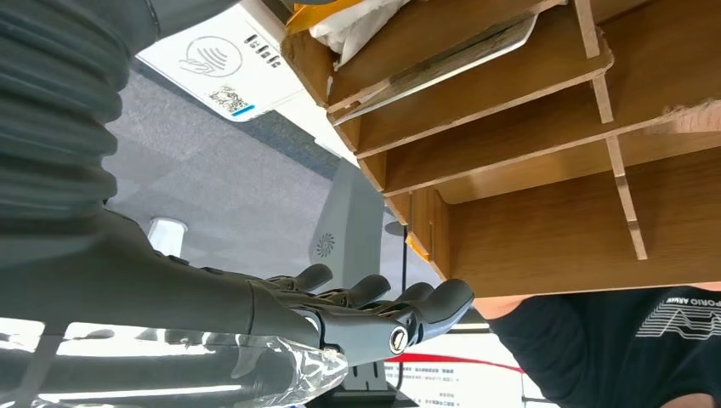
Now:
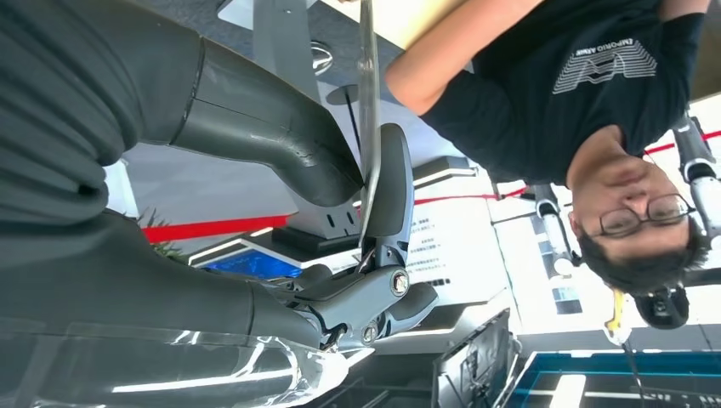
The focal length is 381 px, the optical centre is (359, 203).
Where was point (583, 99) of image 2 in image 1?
[670, 351]
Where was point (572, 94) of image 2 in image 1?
[658, 342]
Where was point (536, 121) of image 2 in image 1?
[610, 359]
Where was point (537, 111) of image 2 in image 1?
[613, 348]
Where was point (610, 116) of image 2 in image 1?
[701, 380]
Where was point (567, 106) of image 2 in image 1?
[650, 353]
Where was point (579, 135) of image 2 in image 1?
[661, 392]
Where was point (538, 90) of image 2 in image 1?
[617, 326]
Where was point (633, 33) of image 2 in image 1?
out of view
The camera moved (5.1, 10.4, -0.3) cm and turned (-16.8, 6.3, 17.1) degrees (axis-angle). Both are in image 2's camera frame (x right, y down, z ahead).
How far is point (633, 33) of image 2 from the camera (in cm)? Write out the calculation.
In image 1: out of view, so can't triangulate
Depth by eye ≈ 75.8 cm
